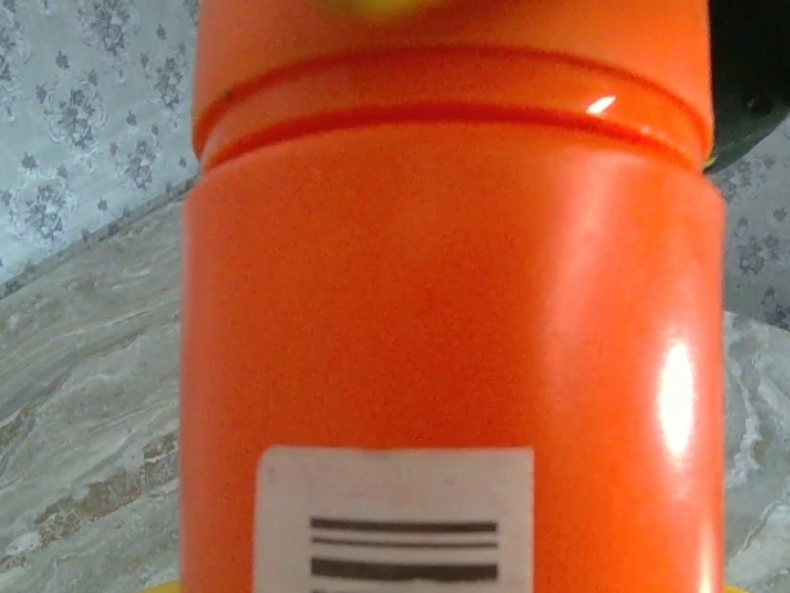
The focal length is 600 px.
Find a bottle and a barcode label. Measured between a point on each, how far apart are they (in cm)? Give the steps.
Bottle: at (448, 306), depth ≈ 4.6 cm
Barcode label: at (395, 589), depth ≈ 4.7 cm
Difference across the image ≈ 2.2 cm
Depth difference = 4.7 - 4.6 = 0.1 cm
Straight-line distance = √(difference across the image² + depth difference²) = √(2.2² + 0.1²) = 2.2 cm
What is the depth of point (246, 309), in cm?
5.1
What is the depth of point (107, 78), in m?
0.532
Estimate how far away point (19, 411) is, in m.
0.405
